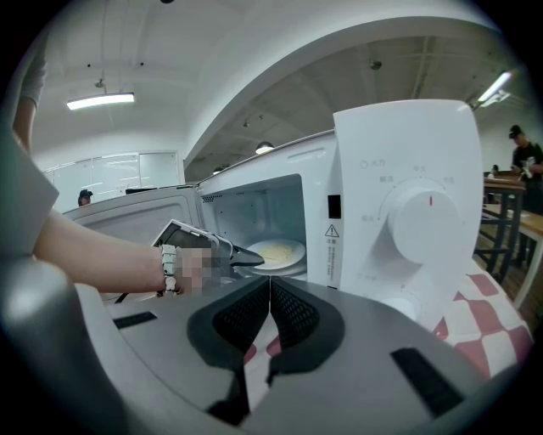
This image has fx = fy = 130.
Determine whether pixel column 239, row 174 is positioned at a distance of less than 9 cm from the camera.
No

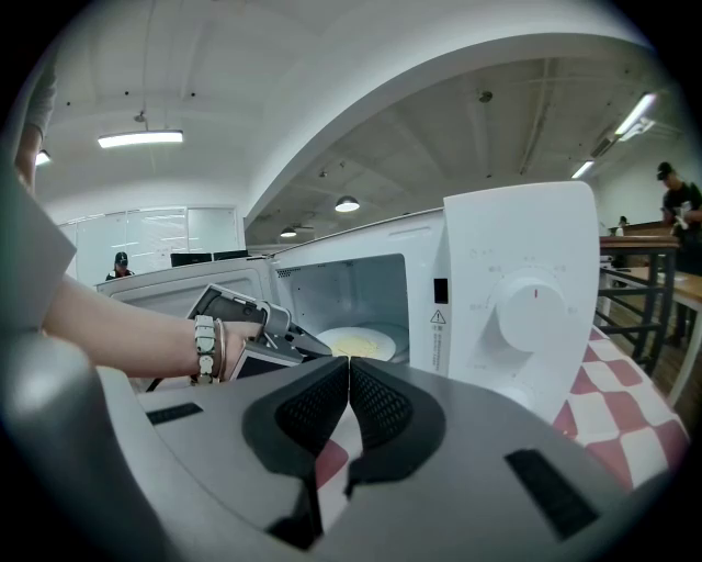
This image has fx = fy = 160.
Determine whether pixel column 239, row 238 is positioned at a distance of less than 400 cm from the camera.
Yes

